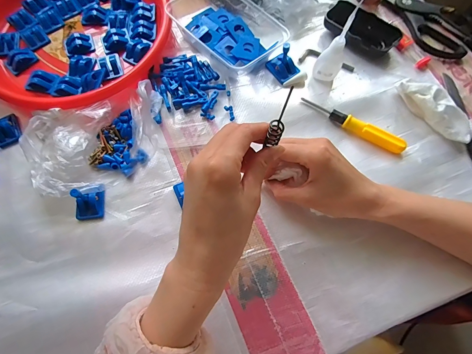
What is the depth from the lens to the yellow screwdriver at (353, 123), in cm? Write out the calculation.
Edge pixels: (301, 100), (405, 149)
Physical span across the view ~ 15.4 cm
Span in the image = sqrt((405 - 301)**2 + (149 - 100)**2) = 115 px
Focal length ~ 270 px
Distance from the camera = focal length * physical span / span in the image = 270 * 15.4 / 115 = 36.2 cm
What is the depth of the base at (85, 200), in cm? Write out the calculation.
Edge pixels: (87, 185), (87, 220)
Physical span across the view ~ 4.2 cm
Span in the image = 220 - 185 = 35 px
Distance from the camera = focal length * physical span / span in the image = 270 * 4.2 / 35 = 32.4 cm
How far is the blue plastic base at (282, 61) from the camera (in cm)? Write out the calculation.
Edge pixels: (265, 66), (289, 44)
Physical span across the view ~ 4.6 cm
Span in the image = sqrt((289 - 265)**2 + (66 - 44)**2) = 33 px
Distance from the camera = focal length * physical span / span in the image = 270 * 4.6 / 33 = 37.6 cm
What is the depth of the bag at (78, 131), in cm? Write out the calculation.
Edge pixels: (20, 144), (161, 103)
Physical span across the view ~ 19.4 cm
Span in the image = sqrt((161 - 20)**2 + (144 - 103)**2) = 147 px
Distance from the camera = focal length * physical span / span in the image = 270 * 19.4 / 147 = 35.6 cm
